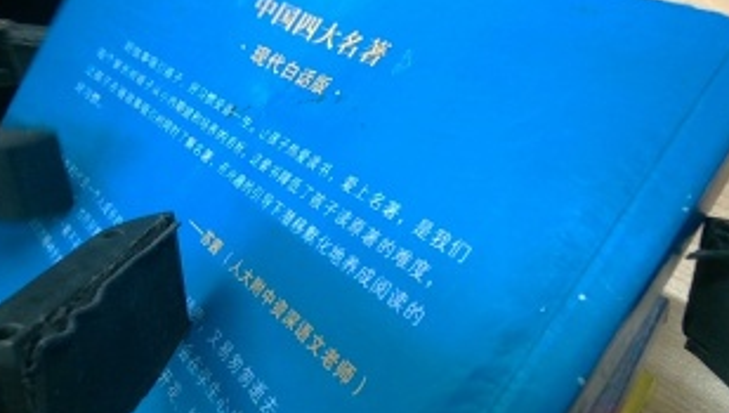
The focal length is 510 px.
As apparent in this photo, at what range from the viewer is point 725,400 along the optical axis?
132 mm

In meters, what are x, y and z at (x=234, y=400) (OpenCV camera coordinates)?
(-0.020, 0.030, 0.080)

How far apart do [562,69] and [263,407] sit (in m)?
0.074

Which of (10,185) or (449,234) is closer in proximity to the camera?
(449,234)

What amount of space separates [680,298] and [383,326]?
0.112 metres

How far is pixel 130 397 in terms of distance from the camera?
72 mm

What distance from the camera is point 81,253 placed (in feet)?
0.240

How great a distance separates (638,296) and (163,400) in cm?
7.3

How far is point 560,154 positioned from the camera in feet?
0.259

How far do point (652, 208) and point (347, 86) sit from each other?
5.6cm

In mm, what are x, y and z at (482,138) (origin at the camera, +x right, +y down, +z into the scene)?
(20, -11, 85)

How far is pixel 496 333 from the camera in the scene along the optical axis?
0.216ft

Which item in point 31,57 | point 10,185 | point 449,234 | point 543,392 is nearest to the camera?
point 543,392

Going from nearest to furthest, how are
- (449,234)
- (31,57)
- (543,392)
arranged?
(543,392)
(449,234)
(31,57)

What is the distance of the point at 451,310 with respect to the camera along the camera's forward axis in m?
0.070

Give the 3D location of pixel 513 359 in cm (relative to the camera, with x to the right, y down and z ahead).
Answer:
(1.9, 1.9, 6.4)

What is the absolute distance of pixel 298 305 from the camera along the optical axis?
0.264 ft

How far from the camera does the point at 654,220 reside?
64mm

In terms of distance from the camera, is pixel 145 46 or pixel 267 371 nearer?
pixel 267 371

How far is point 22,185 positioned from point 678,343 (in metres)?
0.176

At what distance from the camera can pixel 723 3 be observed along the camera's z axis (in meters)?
0.186

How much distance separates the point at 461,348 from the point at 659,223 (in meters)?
0.030
